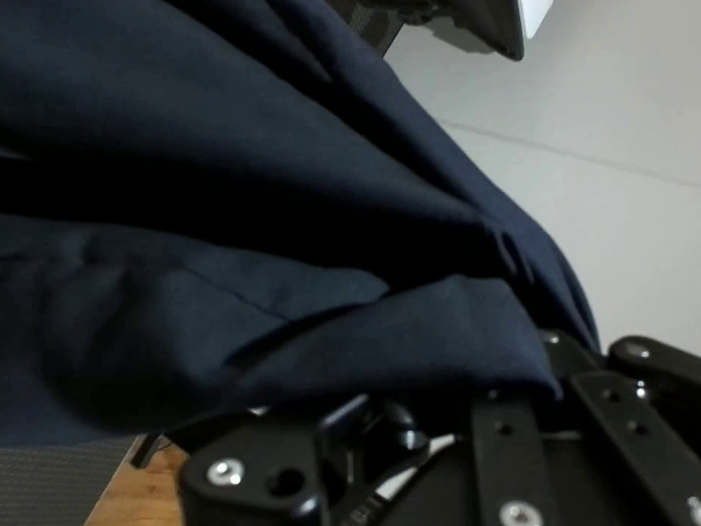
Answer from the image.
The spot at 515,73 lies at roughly 2.319 m from the camera.
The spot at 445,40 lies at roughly 2.534 m from the camera.
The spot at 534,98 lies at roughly 2.237 m from the camera.
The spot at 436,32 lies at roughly 2.568 m from the camera.
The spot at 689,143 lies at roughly 1.913 m from the camera.
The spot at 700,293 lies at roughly 1.727 m from the camera.
